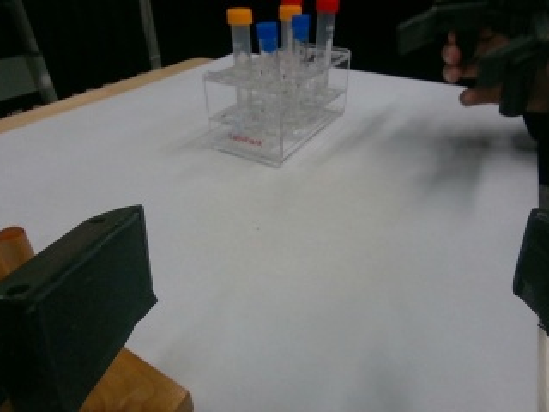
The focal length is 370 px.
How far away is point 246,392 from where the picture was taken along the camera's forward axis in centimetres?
17.1

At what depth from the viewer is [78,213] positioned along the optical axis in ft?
0.944

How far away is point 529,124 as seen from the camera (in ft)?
1.240

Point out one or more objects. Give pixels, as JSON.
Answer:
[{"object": "clear plastic rack", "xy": [277, 121]}]

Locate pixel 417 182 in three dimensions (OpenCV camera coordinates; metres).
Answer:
(0.125, -0.020, 0.317)

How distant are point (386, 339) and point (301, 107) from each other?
10.45 inches

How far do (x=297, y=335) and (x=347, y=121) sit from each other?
296 mm

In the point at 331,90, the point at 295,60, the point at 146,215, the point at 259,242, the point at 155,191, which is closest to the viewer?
the point at 259,242

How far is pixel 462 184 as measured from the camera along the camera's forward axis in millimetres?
314

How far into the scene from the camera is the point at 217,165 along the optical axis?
347 mm

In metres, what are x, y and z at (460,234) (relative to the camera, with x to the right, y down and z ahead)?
(0.133, 0.020, 0.259)

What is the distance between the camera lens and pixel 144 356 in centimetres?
18.8

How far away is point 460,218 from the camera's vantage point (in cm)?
27.4

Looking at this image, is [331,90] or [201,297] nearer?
[201,297]

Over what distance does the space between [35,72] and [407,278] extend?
186.4 cm

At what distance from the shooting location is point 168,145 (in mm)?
383

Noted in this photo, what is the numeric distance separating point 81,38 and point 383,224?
2.448m

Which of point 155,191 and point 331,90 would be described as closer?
point 155,191
